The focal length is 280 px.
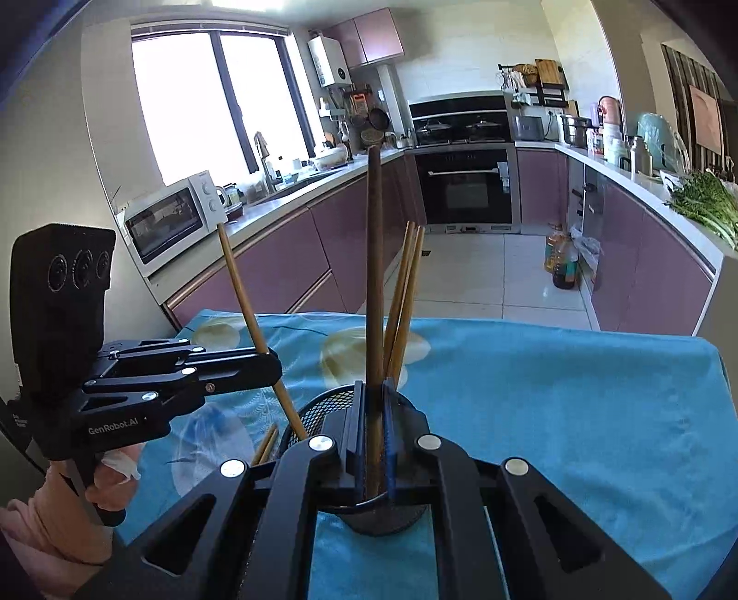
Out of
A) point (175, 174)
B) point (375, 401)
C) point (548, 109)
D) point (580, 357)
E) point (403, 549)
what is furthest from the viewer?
point (548, 109)

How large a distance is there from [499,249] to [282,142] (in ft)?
6.08

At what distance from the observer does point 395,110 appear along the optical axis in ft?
7.11

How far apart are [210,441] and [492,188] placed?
91.51 inches

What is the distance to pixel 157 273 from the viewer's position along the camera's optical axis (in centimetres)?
73.0

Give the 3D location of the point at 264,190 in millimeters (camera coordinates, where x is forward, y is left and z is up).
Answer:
(1421, 602, 733)

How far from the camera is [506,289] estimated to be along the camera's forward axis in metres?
1.55

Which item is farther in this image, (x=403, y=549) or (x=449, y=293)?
(x=449, y=293)

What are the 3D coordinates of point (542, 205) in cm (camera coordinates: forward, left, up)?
(181.3, -136.4, 90.0)

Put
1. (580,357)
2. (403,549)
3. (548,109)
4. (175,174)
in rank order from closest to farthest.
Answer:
1. (403,549)
2. (580,357)
3. (175,174)
4. (548,109)

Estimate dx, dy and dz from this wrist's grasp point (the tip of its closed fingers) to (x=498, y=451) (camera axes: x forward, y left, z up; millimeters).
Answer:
(73, -107, -74)

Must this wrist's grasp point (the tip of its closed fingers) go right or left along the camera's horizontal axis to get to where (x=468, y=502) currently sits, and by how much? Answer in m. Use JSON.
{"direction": "right", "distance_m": 0.022}

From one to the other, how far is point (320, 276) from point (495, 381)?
41.24 inches

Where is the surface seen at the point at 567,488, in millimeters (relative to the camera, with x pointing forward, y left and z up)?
(153, -157, -134)

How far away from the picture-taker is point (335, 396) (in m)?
0.18

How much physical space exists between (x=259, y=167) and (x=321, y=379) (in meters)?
1.67

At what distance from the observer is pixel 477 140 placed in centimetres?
178.9

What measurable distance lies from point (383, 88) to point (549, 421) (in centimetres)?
295.8

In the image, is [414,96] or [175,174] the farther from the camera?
[414,96]

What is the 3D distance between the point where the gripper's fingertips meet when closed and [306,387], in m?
0.21

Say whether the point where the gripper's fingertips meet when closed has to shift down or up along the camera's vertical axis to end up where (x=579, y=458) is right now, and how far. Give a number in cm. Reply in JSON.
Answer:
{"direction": "down", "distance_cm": 8.0}

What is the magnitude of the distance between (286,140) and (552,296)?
217.1cm

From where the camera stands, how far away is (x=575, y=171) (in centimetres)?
121.3

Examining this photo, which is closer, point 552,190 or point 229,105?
point 229,105

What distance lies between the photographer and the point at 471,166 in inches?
73.81

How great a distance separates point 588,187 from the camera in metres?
1.05

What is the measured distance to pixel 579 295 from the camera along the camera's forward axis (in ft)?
4.39
